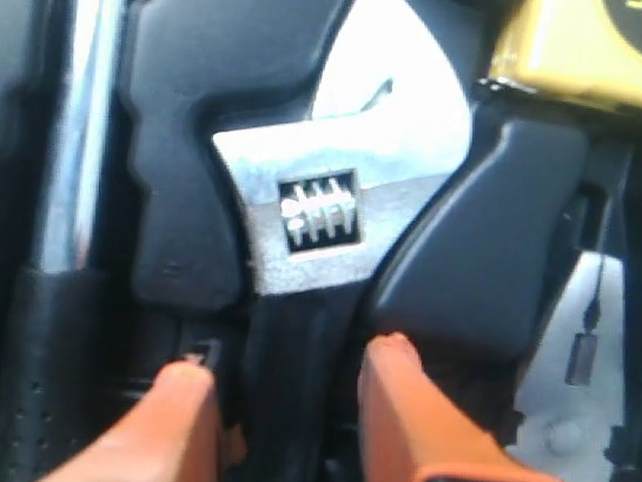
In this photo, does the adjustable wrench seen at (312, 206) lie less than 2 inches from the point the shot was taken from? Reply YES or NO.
NO
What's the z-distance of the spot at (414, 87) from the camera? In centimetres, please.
Its depth is about 10.5 centimetres.
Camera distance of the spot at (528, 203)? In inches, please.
Estimated at 4.4 inches.
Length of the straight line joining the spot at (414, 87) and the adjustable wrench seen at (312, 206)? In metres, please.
Around 0.028 metres.
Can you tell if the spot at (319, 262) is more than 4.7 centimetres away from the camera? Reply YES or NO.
YES
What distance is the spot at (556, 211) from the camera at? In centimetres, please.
11.3 centimetres, roughly.
